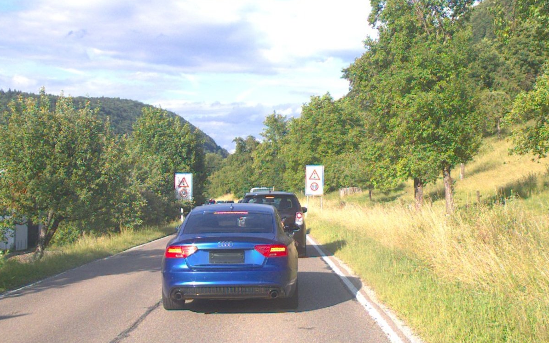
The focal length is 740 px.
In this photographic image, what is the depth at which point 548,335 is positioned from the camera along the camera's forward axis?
260 inches

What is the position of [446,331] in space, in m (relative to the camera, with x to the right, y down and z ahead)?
(1.87, 1.66, 8.00)

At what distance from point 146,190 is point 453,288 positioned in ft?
128

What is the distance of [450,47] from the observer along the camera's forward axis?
25.2 metres

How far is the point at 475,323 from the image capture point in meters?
7.64

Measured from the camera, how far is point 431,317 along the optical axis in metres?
8.47

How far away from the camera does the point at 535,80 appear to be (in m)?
26.2

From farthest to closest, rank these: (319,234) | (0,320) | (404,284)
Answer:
(319,234) → (404,284) → (0,320)

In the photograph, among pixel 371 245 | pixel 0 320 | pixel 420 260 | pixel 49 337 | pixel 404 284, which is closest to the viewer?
pixel 49 337

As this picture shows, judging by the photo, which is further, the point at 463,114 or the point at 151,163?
the point at 151,163

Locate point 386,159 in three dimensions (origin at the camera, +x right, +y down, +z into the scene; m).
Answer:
(4.58, -0.48, 30.20)

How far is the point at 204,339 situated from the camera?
798 centimetres

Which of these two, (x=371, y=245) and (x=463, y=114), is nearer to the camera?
(x=371, y=245)

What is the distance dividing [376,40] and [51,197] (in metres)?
14.2

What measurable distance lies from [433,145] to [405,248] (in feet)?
30.7

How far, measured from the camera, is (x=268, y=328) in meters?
8.62

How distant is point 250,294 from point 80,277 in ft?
23.5

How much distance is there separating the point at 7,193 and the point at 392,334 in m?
24.3

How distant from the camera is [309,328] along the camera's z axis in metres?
8.38

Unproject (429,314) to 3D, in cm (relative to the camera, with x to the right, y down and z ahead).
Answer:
(186, 164, 883)

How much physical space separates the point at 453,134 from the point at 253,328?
17.1m

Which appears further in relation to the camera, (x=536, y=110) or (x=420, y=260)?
(x=536, y=110)

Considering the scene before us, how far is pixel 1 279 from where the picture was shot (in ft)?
46.8
